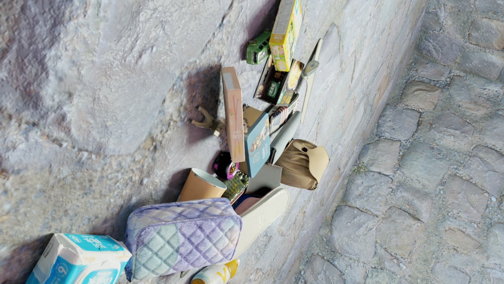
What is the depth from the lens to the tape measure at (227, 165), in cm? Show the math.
Edges: (225, 151), (225, 179)
True size across the view ~ 6.2 cm
Size in the image = 179 - 151 = 28 px
Focal length ~ 360 px
Distance = focal length * true size / size in the image = 360 * 6.2 / 28 = 79.7 cm
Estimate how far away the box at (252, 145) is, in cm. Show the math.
Edges: (257, 109), (253, 177)
True size across the view ~ 15.6 cm
Size in the image = sqrt((257 - 253)**2 + (177 - 109)**2) = 68 px
Distance = focal length * true size / size in the image = 360 * 15.6 / 68 = 82.6 cm
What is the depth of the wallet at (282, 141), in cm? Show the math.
Edges: (301, 112), (267, 162)
True size across the view ~ 15.8 cm
Size in the image = sqrt((301 - 267)**2 + (162 - 112)**2) = 60 px
Distance = focal length * true size / size in the image = 360 * 15.8 / 60 = 94.8 cm
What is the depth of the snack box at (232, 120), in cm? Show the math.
Edges: (230, 66), (238, 162)
True size across the view ~ 17.5 cm
Size in the image = sqrt((238 - 230)**2 + (162 - 66)**2) = 96 px
Distance = focal length * true size / size in the image = 360 * 17.5 / 96 = 65.6 cm
